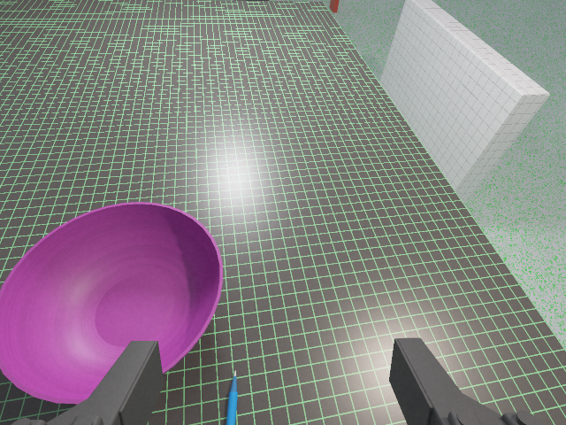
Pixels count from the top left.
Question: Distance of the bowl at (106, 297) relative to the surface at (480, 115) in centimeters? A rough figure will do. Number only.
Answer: 115

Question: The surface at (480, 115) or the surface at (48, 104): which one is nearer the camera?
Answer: surface at (48, 104)

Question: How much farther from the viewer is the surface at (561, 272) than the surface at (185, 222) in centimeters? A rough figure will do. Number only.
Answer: 90

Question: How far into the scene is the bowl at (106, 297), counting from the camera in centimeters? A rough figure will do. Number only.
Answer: 35

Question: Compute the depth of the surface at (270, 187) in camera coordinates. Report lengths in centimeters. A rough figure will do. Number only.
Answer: 48

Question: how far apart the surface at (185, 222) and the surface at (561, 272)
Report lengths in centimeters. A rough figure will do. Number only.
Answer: 153

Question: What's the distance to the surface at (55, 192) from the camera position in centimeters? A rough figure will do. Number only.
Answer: 44

